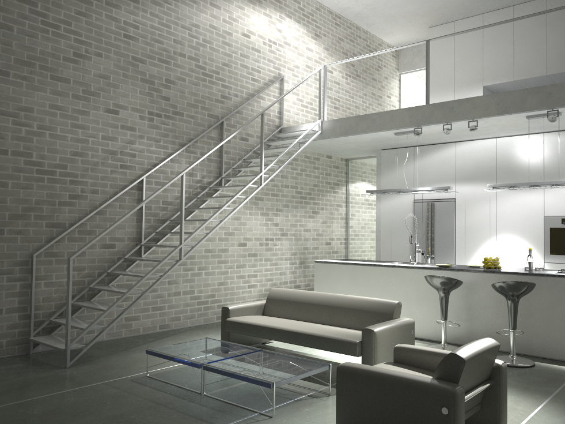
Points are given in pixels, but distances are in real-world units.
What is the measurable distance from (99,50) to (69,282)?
3.08m

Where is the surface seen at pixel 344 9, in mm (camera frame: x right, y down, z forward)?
(1265, -4147, 10483)

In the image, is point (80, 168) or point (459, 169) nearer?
point (80, 168)

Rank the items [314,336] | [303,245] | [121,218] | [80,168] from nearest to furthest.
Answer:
1. [314,336]
2. [121,218]
3. [80,168]
4. [303,245]

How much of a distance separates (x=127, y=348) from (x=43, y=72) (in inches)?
134

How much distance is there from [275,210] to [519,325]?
4437 mm

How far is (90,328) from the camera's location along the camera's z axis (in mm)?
5417

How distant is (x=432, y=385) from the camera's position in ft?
9.84

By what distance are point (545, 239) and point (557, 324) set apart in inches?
86.6

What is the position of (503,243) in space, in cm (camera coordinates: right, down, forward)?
(349, 50, 806)

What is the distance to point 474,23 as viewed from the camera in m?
10.7

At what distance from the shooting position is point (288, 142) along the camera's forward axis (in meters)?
8.67

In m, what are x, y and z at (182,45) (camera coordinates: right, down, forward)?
(-1.47, -2.46, 7.57)

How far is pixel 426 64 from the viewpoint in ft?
24.3

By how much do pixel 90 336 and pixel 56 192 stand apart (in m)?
1.84

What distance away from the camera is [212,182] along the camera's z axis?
796 centimetres

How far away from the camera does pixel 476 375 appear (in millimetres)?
3280

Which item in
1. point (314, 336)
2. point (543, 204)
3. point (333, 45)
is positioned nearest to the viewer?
point (314, 336)

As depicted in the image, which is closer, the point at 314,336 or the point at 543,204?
the point at 314,336

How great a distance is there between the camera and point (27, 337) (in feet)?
19.1

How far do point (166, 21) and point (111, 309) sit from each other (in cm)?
418

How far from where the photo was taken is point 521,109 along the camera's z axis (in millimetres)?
6541

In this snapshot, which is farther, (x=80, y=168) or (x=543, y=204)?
(x=543, y=204)
